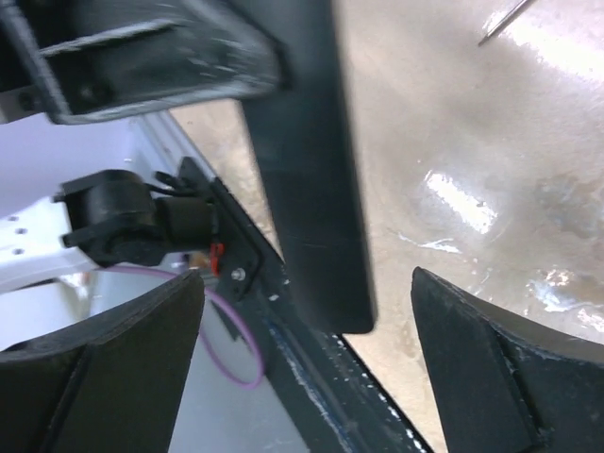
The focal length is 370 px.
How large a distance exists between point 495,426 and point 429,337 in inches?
1.73

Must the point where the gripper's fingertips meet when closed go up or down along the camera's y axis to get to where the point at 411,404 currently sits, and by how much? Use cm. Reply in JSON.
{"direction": "down", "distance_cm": 10.9}

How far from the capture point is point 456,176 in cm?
23.8

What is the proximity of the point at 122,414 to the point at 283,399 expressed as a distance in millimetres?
308

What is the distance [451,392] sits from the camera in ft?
0.35

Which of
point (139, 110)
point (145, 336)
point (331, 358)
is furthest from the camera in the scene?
point (331, 358)

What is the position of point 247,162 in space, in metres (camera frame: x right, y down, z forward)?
(-0.066, -0.074, 0.397)

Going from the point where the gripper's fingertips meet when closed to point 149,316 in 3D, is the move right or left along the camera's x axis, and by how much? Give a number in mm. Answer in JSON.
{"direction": "left", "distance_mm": 41}

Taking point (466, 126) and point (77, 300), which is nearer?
point (466, 126)

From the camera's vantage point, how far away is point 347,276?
14.7 centimetres

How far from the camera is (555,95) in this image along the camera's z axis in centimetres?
19.7

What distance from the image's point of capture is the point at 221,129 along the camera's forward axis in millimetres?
430

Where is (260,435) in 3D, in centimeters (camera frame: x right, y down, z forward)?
(-5.2, 21.9, 39.8)

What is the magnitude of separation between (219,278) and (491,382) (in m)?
0.38

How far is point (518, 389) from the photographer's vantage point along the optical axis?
0.236ft

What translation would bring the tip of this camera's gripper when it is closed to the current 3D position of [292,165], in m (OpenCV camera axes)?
(-0.005, -0.041, -0.023)

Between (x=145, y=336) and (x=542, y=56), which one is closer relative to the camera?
(x=145, y=336)

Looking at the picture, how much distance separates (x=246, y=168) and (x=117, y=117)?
0.28 metres

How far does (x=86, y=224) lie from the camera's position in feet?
1.07

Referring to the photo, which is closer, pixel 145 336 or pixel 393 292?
pixel 145 336

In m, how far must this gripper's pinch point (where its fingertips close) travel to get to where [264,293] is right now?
0.24

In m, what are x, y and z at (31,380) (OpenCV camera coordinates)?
(-0.044, 0.023, 0.058)

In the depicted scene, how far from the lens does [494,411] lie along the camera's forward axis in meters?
0.08

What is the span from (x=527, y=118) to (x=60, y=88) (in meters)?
0.22

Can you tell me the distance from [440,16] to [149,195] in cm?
29.6

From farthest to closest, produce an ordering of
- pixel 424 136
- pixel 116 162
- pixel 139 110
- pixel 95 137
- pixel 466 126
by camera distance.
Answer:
pixel 116 162 > pixel 95 137 > pixel 424 136 > pixel 466 126 > pixel 139 110

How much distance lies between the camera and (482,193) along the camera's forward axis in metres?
0.23
